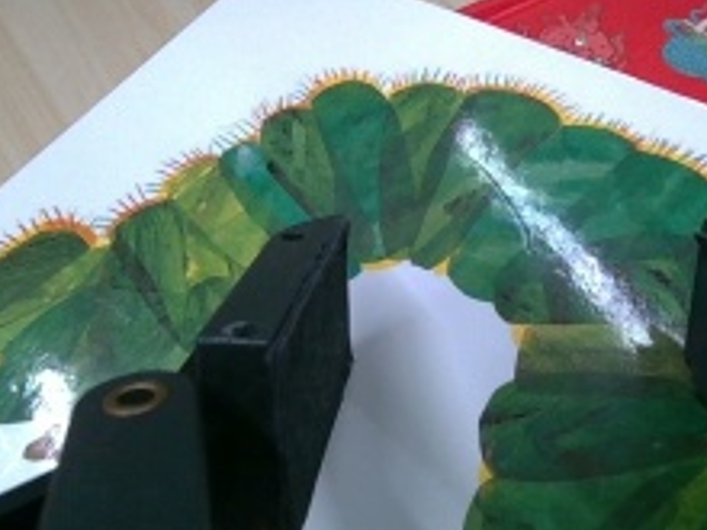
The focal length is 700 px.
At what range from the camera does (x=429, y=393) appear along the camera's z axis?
0.345 feet

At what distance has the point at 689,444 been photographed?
0.314ft

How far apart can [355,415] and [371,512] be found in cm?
1.4

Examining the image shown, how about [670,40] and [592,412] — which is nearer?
[592,412]

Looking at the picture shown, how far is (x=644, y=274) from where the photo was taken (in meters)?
0.11

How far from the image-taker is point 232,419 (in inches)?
2.56

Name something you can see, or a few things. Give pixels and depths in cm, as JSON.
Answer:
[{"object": "caterpillar book", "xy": [496, 171], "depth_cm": 12.4}]

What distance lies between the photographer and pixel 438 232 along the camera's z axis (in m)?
0.12

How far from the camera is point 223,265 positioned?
0.12 meters

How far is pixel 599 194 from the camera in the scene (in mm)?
119

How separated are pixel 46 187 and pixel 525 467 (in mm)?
98

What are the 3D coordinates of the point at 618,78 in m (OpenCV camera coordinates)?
(0.053, -0.037, 0.132)

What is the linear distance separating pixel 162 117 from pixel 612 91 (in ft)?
0.29

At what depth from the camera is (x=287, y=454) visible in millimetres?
66

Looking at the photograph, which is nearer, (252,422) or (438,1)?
(252,422)

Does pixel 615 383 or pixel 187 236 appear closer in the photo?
pixel 615 383

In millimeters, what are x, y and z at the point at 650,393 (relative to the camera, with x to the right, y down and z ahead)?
(44, 19, 100)

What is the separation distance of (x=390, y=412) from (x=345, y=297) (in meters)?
0.02
